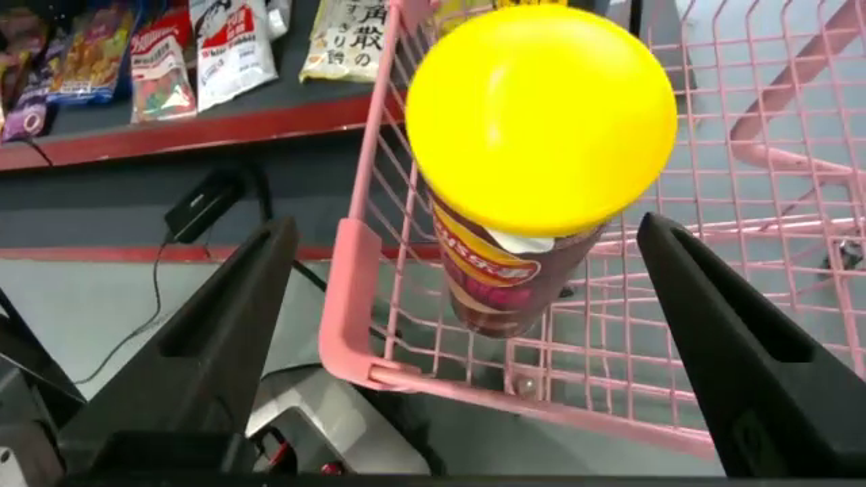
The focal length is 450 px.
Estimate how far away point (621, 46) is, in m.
0.11
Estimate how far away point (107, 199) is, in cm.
123.7
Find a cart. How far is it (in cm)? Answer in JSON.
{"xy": [759, 184], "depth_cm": 84.5}
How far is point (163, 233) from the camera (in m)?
1.14
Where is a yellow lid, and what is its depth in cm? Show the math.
Location: (543, 103)
Endpoints: (406, 121), (675, 121)
Apparent span = 675 - 406 = 269 px
Real span ≈ 6.6 cm
Depth = focal length · real span / apparent span = 450 · 6.6 / 269 = 11.0 cm
